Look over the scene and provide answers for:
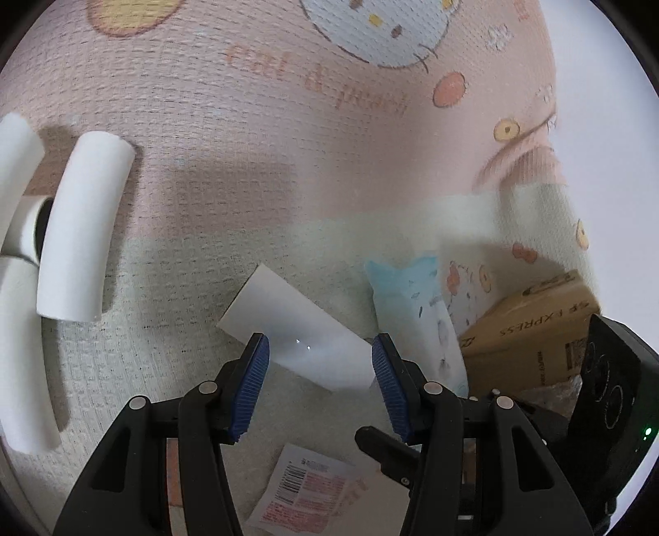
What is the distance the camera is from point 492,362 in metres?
0.205

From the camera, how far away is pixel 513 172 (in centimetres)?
36.4

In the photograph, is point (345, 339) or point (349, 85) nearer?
point (345, 339)

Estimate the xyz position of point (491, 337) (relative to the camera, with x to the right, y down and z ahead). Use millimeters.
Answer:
(184, 69, 231)

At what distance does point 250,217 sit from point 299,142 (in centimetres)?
7.9

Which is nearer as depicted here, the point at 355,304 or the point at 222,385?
the point at 222,385

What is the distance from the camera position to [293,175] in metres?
0.208

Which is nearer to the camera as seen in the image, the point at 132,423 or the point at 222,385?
the point at 132,423

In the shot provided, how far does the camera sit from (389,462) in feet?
0.319

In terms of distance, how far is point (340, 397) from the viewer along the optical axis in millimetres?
182

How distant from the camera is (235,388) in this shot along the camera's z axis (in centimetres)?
7.8

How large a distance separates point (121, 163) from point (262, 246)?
12.0 centimetres

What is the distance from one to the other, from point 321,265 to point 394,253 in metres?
0.101

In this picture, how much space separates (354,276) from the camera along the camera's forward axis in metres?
0.229

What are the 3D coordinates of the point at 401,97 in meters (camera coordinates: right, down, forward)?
(0.085, -0.197, 0.222)

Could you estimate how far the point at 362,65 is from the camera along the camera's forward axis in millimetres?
170

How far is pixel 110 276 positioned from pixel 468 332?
15.23 inches

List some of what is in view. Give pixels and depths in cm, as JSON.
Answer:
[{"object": "barcode label", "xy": [305, 491], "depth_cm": 12.7}, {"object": "brown cardboard box", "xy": [531, 330], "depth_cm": 17.9}, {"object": "pink cloth", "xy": [288, 144], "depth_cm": 19.1}, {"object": "white paper tube", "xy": [301, 334], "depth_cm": 14.9}]
